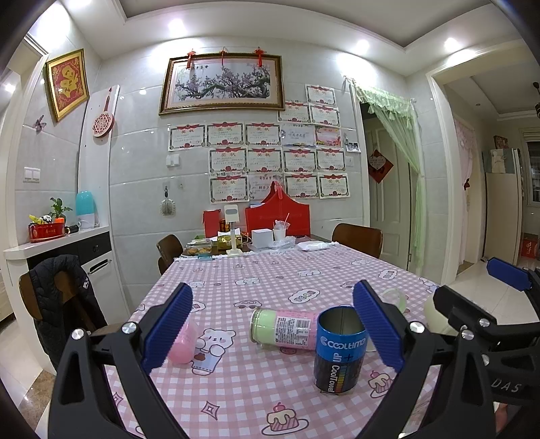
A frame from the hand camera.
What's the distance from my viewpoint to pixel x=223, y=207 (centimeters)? 142.5 cm.
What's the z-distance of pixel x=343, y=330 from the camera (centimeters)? 24.0 cm.
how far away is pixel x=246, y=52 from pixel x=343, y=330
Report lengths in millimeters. 1919 mm.
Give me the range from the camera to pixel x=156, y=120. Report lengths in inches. 48.5 in.
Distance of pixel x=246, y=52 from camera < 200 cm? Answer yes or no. Yes.
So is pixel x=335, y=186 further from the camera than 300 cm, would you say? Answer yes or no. No.
